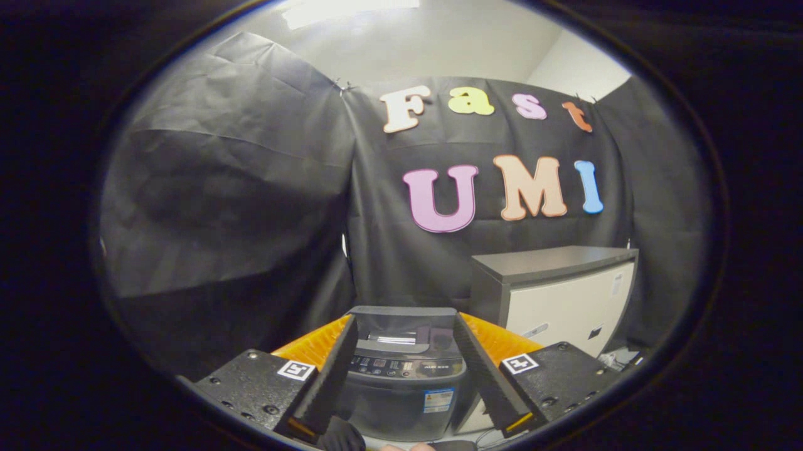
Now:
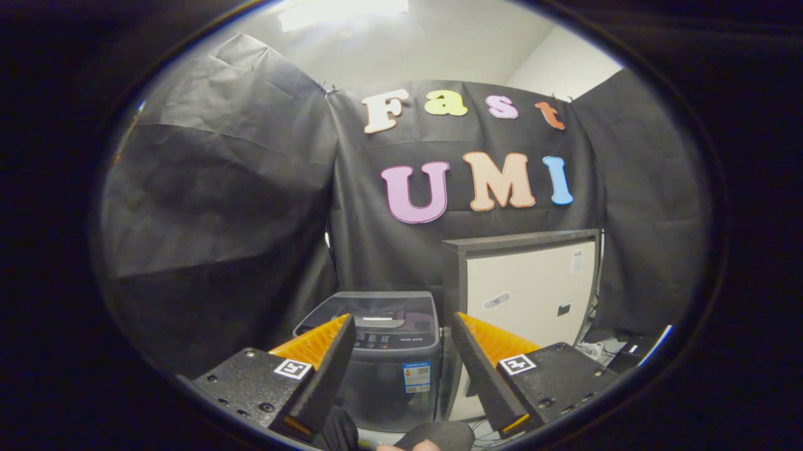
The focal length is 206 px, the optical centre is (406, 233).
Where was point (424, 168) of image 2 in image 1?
[450, 172]
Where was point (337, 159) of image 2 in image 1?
[354, 161]
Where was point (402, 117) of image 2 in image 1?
[424, 116]
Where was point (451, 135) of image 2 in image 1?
[478, 136]
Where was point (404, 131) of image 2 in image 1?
[427, 131]
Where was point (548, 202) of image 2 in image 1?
[579, 210]
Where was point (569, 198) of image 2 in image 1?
[600, 206]
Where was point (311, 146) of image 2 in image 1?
[325, 147]
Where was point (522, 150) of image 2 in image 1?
[553, 154]
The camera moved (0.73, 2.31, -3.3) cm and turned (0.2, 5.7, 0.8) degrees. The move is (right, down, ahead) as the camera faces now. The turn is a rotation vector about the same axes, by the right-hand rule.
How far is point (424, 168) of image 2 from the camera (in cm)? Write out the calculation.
Same point in image 1: (450, 172)
Lens distortion: too large to triangulate
Depth ≈ 41.5 cm
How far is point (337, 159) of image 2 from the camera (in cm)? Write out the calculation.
Same point in image 1: (354, 161)
Lens distortion: too large to triangulate
Depth ≈ 43.2 cm
